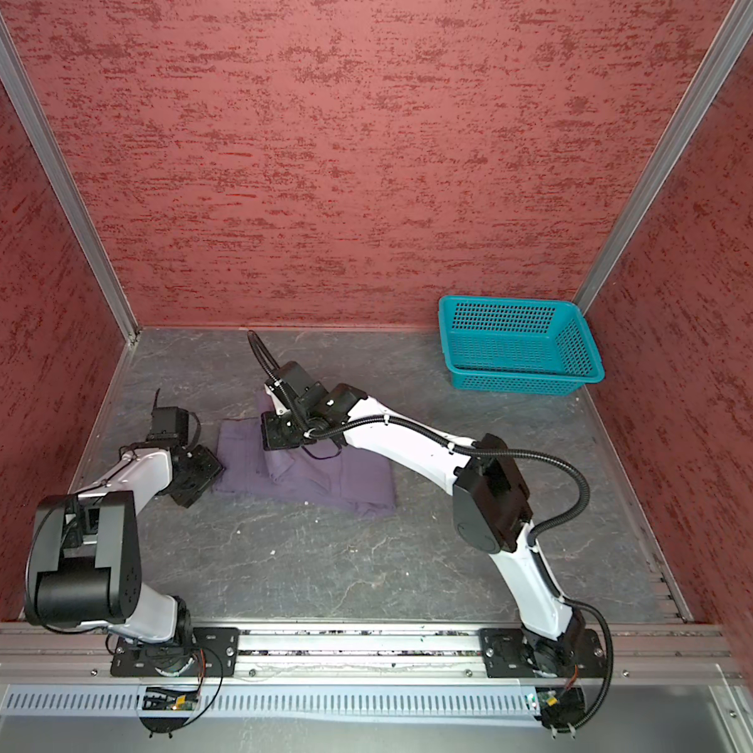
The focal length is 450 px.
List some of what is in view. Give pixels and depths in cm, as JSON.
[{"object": "teal plastic basket", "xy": [489, 344], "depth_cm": 120.9}, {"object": "aluminium front rail", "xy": [83, 654], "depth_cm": 76.7}, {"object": "white slotted cable duct", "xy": [14, 704], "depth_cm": 71.0}]
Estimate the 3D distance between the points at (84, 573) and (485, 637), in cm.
64.9
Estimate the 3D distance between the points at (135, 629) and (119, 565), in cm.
16.6
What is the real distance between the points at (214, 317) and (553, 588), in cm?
99.1
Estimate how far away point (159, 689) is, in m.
0.745
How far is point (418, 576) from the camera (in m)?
0.842
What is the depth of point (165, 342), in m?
1.211
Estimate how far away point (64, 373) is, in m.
0.979
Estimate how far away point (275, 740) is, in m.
0.682
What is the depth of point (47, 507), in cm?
46.8
